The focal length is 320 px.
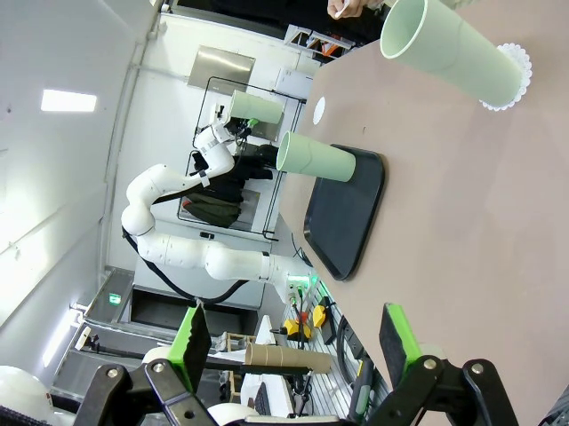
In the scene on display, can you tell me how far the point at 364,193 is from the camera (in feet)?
2.01

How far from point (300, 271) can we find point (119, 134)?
3802 millimetres

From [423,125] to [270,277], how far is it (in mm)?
802

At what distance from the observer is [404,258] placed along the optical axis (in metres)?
0.46

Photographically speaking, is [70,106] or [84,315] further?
[84,315]

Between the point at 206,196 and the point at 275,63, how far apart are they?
81.67 inches

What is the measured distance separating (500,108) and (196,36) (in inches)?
177.14

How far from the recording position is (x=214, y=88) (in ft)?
13.30

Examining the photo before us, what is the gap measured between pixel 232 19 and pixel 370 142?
420.1 cm

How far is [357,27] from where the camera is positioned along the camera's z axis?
209.6 cm

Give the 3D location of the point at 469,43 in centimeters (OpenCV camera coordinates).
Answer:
(18.2, -17.5, 24.8)

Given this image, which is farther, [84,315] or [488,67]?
[84,315]

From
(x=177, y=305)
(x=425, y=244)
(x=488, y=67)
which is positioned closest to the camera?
(x=488, y=67)

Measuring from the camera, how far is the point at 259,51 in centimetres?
399.7

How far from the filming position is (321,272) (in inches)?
29.59

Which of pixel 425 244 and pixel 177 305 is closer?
pixel 425 244

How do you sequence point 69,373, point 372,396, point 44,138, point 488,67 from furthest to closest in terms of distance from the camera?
point 69,373, point 44,138, point 372,396, point 488,67

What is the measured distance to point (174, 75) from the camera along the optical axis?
3.92m

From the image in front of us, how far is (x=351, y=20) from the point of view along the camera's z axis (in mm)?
2071

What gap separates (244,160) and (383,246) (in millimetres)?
3858

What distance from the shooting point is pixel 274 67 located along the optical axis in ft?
13.40

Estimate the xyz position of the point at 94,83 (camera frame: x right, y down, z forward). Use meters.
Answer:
(-2.077, -1.481, 2.832)

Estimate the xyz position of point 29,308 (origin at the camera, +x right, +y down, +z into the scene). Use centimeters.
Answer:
(-247.8, 85.0, 231.4)
